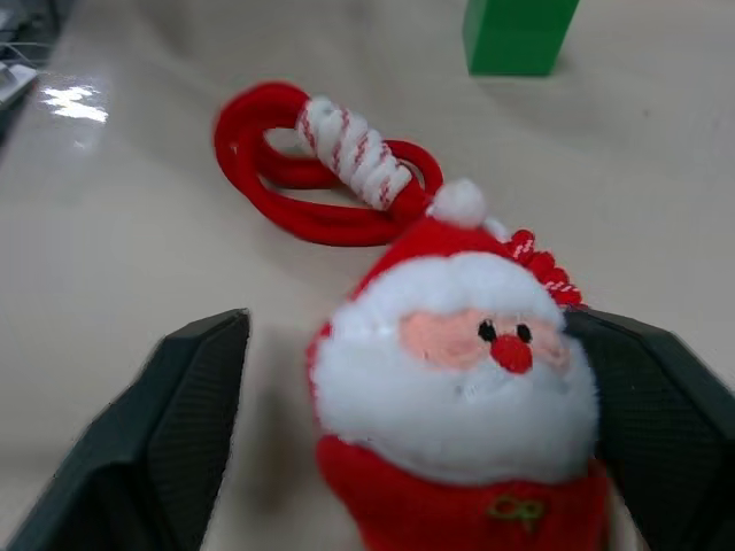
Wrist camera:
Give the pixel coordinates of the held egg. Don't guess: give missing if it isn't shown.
missing
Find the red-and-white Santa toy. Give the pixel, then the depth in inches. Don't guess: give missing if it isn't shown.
column 459, row 379, 3.0 inches
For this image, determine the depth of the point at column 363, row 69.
Approx. 6.5 inches.
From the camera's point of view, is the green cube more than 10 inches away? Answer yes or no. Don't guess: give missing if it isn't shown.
No.
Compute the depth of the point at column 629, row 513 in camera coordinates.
Approx. 3.0 inches.
